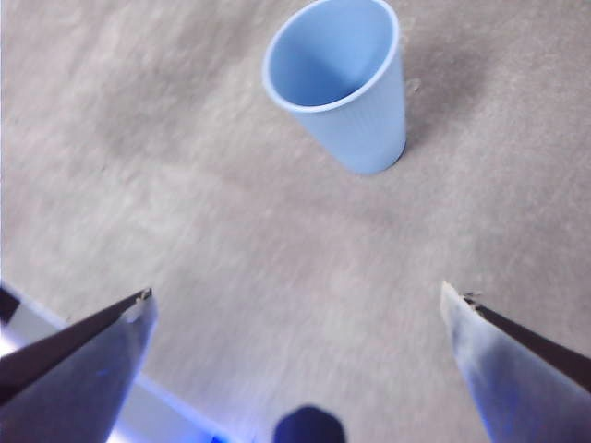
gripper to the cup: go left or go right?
right
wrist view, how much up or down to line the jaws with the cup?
up: 7.1 centimeters
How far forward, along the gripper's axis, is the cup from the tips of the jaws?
19.6 centimeters
